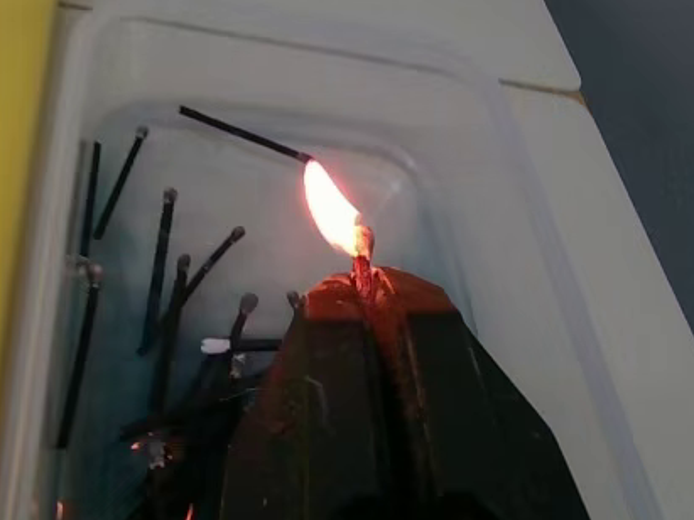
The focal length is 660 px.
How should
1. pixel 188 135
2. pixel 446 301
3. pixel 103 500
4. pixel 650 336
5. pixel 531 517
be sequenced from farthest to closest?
1. pixel 650 336
2. pixel 188 135
3. pixel 103 500
4. pixel 446 301
5. pixel 531 517

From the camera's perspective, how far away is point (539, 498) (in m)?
0.063

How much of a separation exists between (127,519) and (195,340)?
51 mm

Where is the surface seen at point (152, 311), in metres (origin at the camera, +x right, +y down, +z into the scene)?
(-0.057, 0.015, 0.193)

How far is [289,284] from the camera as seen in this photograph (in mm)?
212

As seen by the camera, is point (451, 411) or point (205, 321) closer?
point (451, 411)

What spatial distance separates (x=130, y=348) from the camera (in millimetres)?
187

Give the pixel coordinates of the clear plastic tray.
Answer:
(478,193)

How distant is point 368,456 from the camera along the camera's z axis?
0.207 feet

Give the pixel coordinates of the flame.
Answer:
(331, 210)

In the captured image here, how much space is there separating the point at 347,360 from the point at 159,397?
124mm

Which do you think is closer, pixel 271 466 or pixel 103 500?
pixel 271 466

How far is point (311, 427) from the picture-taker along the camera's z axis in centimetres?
6.6

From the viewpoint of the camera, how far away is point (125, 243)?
0.199 m

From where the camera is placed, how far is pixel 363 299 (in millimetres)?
85

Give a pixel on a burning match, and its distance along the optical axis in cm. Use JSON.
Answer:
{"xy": [360, 270], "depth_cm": 9.0}

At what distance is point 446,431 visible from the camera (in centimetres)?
6.6

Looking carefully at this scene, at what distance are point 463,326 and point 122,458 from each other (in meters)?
0.128

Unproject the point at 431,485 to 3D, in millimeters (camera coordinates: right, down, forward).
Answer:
(8, 21, 63)
